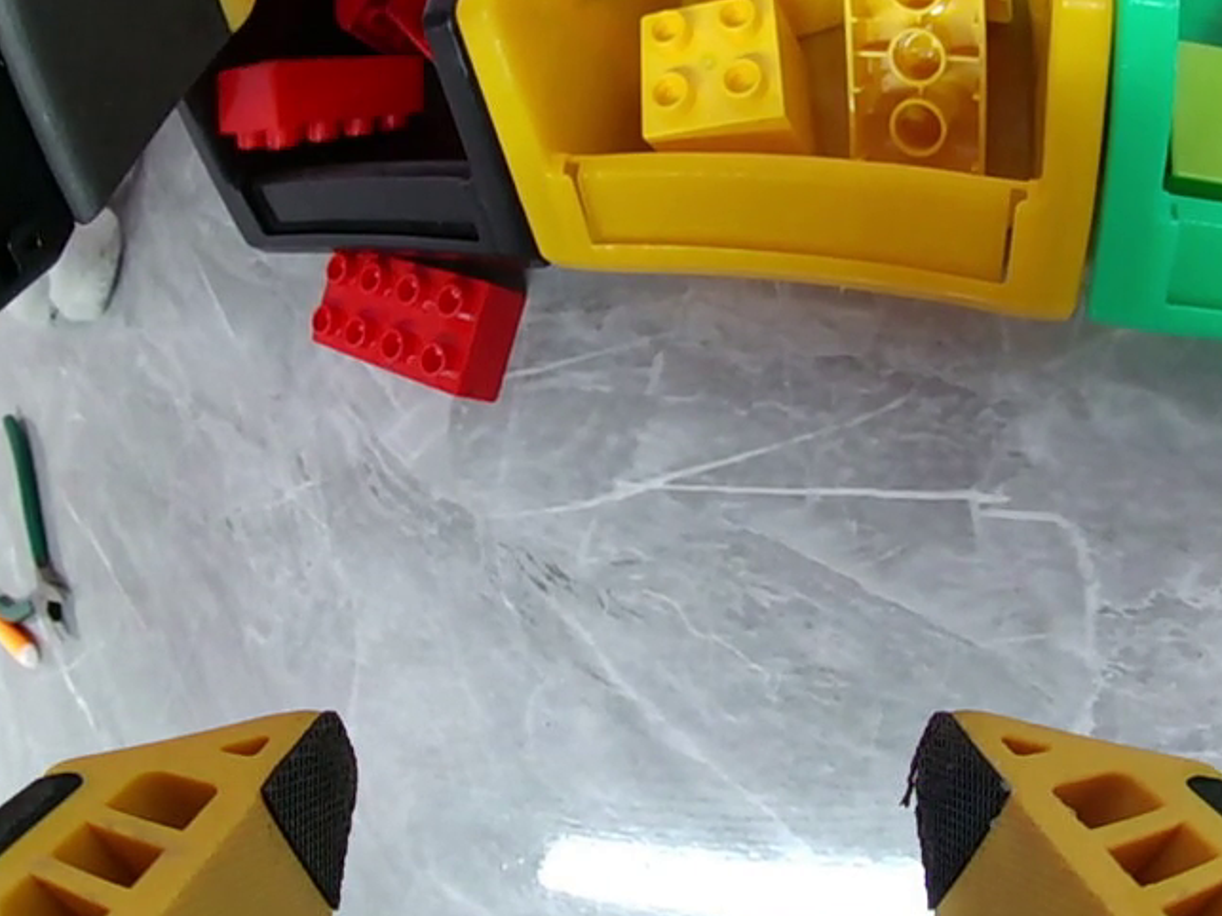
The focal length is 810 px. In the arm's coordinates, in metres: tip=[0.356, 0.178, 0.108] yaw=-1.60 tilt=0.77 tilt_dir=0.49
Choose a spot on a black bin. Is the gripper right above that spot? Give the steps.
Black bin: at (358, 202)
Where the gripper would land: (820, 636)
Offset right in the image ~ -0.111 m
Offset up in the image ~ 0.113 m
Image right, in the arm's axes = (cos(yaw), sin(yaw)) = (cos(-1.60), sin(-1.60)) = (-0.029, -1.000)
Image up, in the arm's axes = (-sin(yaw), cos(yaw)) = (1.000, -0.029)
Move = offset right * image right + offset up * image up = -0.111 * (-0.029, -1.000) + 0.113 * (1.000, -0.029) = (0.116, 0.108) m
Target = tip + move = (0.356, 0.178) + (0.116, 0.108) = (0.472, 0.286) m
Distance to move = sqrt(0.116**2 + 0.108**2) = 0.158 m
Lined up (within 0.02 m)? 0.158 >= 0.02, so no
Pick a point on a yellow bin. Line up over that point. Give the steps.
Yellow bin: at (797, 211)
Where the gripper would land: (820, 636)
Offset right in the image ~ 0.007 m, ignoring height (the point only appears left of the landing spot because of the viewpoint)
Offset up in the image ~ 0.088 m
Image right, in the arm's axes = (cos(yaw), sin(yaw)) = (cos(-1.60), sin(-1.60)) = (-0.029, -1.000)
Image up, in the arm's axes = (-sin(yaw), cos(yaw)) = (1.000, -0.029)
Move = offset right * image right + offset up * image up = 0.007 * (-0.029, -1.000) + 0.088 * (1.000, -0.029) = (0.088, -0.010) m
Target = tip + move = (0.356, 0.178) + (0.088, -0.010) = (0.444, 0.168) m
Distance to move = sqrt(0.088**2 + (-0.010)**2) = 0.089 m
Lined up before moving (within 0.02 m)? 0.089 >= 0.02, so no
